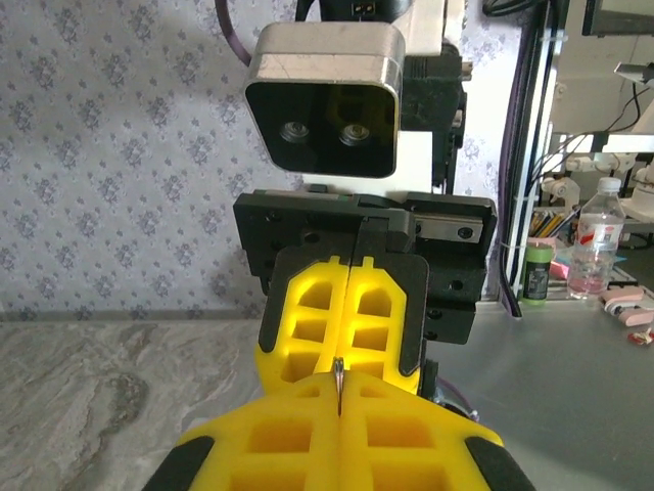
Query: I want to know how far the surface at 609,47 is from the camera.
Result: 589 millimetres.
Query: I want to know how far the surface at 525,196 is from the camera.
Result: 666 millimetres.
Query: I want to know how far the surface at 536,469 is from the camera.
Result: 441 millimetres.
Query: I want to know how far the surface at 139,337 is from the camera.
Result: 683 millimetres.
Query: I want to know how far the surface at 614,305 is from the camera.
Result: 695 millimetres.
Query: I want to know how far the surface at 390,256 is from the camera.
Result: 136 millimetres.
